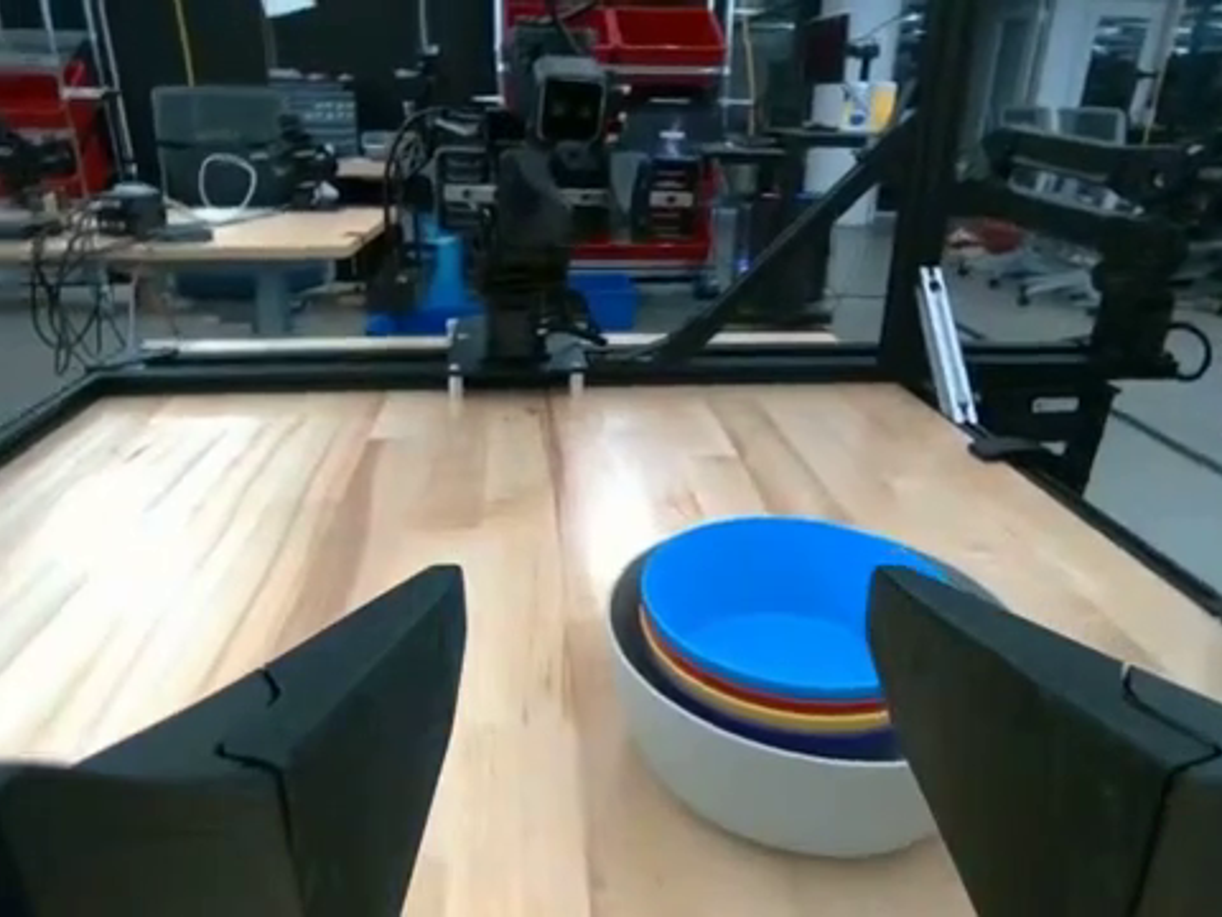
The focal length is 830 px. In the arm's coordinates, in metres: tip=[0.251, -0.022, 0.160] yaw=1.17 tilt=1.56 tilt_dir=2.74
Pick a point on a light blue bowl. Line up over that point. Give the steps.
Light blue bowl: pixel (780, 599)
Where the gripper would land: below the picture
Offset right in the picture ~ 0.070 m
Offset up in the picture ~ 0.216 m
Picture right, in the arm's axes = (cos(yaw), sin(yaw)) = (cos(1.17), sin(1.17)) = (0.390, 0.921)
Picture up, in the arm's axes = (-sin(yaw), cos(yaw)) = (-0.921, 0.390)
Move = offset right * picture right + offset up * picture up = 0.070 * (0.390, 0.921) + 0.216 * (-0.921, 0.390) = (-0.172, 0.149) m
Target = tip + move = (0.251, -0.022) + (-0.172, 0.149) = (0.079, 0.127) m
Distance to move = sqrt((-0.172)**2 + 0.149**2) = 0.228 m
Lined up to begin with (within 0.02 m)? 0.228 >= 0.02, so no
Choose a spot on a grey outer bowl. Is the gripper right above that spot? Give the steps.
Grey outer bowl: pixel (757, 762)
Where the gripper would land: below the picture
Offset right in the picture ~ 0.042 m
Offset up in the picture ~ 0.110 m
Picture right, in the arm's axes = (cos(yaw), sin(yaw)) = (cos(1.17), sin(1.17)) = (0.390, 0.921)
Picture up, in the arm's axes = (-sin(yaw), cos(yaw)) = (-0.921, 0.390)
Move = offset right * picture right + offset up * picture up = 0.042 * (0.390, 0.921) + 0.110 * (-0.921, 0.390) = (-0.085, 0.082) m
Target = tip + move = (0.251, -0.022) + (-0.085, 0.082) = (0.166, 0.060) m
Distance to move = sqrt((-0.085)**2 + 0.082**2) = 0.118 m
Lined up (within 0.02 m)? 0.118 >= 0.02, so no
